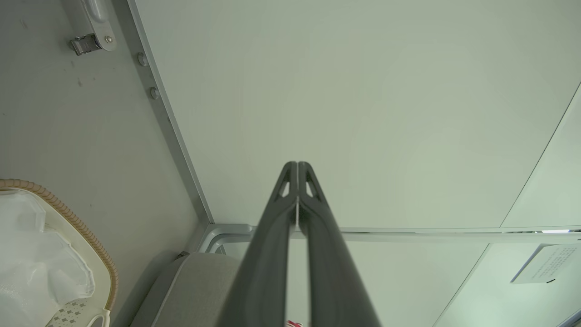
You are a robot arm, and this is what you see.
Q1. Pixel (145, 293) and pixel (229, 21): which is further from the camera?
A1. Pixel (145, 293).

Q2. does pixel (470, 41) sit closer to the lens than pixel (190, 290) does
True or false?
A2. True.

Q3. Check the photo: how much farther is pixel (207, 260) than pixel (532, 41)?
A3. 23.1 centimetres.

Q4. Less than 30 centimetres between the lens and pixel (434, 12)? True or false?
A4. False.

Q5. need distance pixel (207, 260) to pixel (190, 290)
A5. 10.5 centimetres.

Q6. Tell me how far it is between pixel (145, 293) and pixel (229, 21).
A6. 78.7 centimetres.

Q7. Distance of pixel (434, 12) relative to pixel (470, 41)?
A7. 10.8 centimetres.

